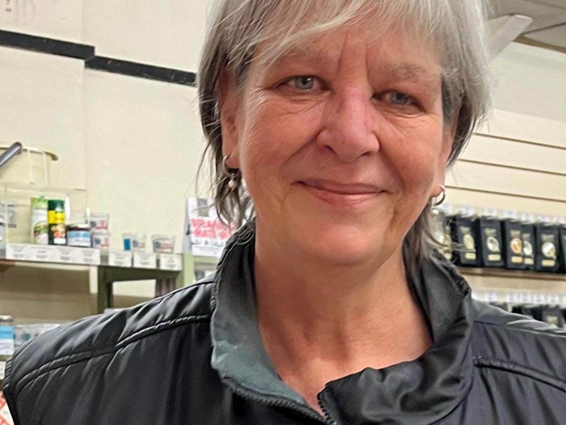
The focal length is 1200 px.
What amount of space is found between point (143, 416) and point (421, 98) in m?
0.48

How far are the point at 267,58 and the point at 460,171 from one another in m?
4.59

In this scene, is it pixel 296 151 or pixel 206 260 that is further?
pixel 206 260

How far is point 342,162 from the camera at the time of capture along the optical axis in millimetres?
1306

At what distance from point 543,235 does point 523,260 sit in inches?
9.0

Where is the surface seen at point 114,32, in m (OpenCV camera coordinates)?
(-0.74, -0.79, 5.37)

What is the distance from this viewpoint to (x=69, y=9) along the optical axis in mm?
5129

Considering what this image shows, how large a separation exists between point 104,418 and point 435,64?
55 cm

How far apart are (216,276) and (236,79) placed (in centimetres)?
24

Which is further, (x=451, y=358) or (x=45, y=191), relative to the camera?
(x=45, y=191)

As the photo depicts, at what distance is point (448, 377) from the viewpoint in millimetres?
1364

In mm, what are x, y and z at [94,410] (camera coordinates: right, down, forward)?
(-216, 227, 1381)

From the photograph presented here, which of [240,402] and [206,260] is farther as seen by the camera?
[206,260]

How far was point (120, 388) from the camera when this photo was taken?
4.58ft

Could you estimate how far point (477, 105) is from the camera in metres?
1.47

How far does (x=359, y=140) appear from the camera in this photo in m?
1.29

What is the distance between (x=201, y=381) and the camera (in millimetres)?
1390

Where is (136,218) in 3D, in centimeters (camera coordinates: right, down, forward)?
(-65, 3, 538)

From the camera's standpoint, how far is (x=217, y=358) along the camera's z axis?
136cm

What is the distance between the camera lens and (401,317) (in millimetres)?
1471

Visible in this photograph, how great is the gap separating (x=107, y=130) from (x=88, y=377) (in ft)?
13.1
